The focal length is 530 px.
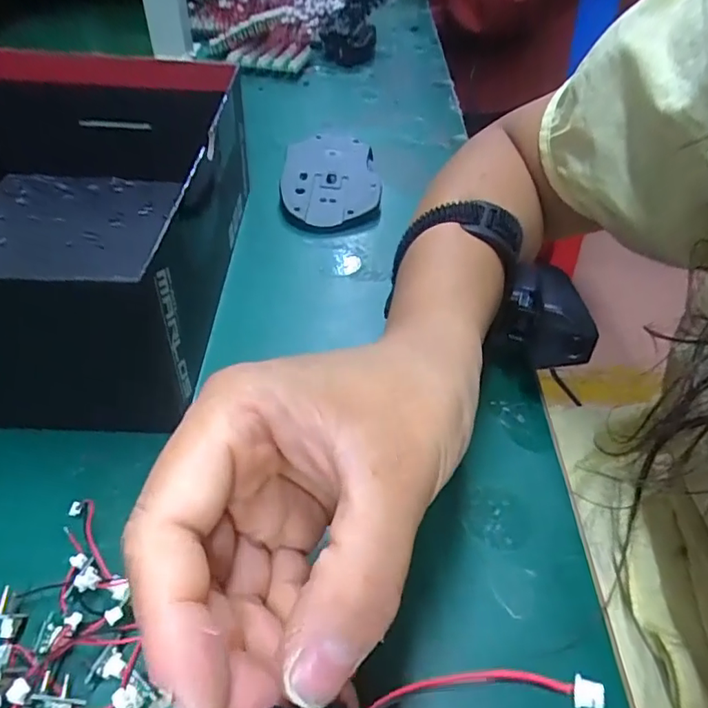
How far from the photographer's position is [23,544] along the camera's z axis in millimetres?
210

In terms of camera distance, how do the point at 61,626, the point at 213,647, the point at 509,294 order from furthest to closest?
1. the point at 509,294
2. the point at 61,626
3. the point at 213,647

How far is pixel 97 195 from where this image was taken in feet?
1.278

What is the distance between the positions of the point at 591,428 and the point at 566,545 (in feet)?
0.547

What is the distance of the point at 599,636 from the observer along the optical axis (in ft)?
0.627

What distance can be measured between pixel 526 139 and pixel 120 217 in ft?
0.892

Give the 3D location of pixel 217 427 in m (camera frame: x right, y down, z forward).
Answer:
(-0.033, 0.018, 0.129)

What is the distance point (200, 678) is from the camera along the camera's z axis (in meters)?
0.104

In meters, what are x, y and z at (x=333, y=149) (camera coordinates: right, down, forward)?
(-0.016, -0.165, 0.430)

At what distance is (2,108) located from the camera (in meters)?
0.370

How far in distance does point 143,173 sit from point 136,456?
0.264 metres

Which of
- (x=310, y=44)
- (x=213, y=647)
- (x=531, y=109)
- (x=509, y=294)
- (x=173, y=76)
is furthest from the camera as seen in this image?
(x=310, y=44)

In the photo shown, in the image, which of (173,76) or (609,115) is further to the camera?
(173,76)

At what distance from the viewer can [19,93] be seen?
1.184 ft

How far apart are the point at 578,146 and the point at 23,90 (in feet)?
1.165

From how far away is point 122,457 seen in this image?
24.0cm

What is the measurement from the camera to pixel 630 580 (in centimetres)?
27.1

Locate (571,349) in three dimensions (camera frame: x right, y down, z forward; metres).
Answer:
(0.103, -0.002, 0.252)

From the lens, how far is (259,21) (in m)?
0.626

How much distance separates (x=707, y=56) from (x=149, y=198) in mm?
340

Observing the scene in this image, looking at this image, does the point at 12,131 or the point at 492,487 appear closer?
the point at 492,487

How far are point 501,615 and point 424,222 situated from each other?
17.1 cm

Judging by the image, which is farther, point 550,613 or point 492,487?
point 492,487
